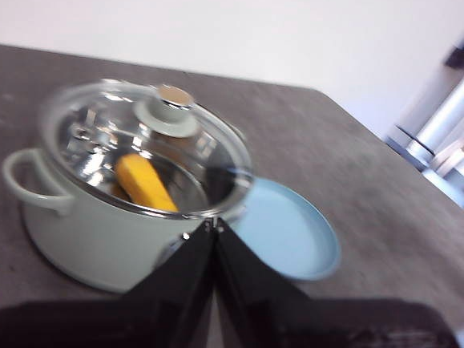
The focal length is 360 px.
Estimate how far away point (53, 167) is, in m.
0.321
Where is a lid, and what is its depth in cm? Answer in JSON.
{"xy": [85, 131], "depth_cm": 41.3}
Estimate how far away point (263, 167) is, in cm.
71.3
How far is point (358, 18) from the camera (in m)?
1.139
